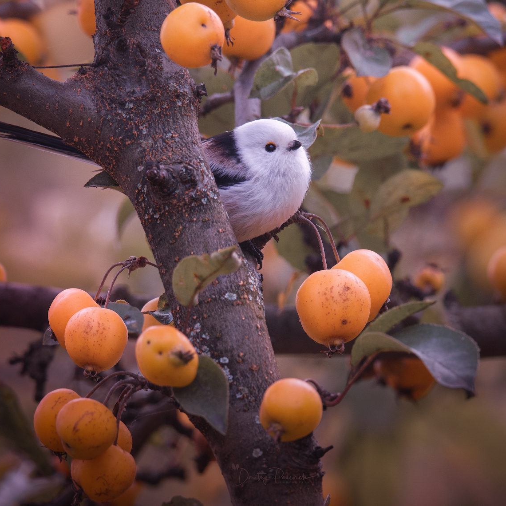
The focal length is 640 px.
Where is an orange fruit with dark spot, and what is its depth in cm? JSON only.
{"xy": [334, 306], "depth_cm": 26.1}
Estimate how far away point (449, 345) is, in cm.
29.4
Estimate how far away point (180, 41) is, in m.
0.267
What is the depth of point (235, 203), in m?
0.357
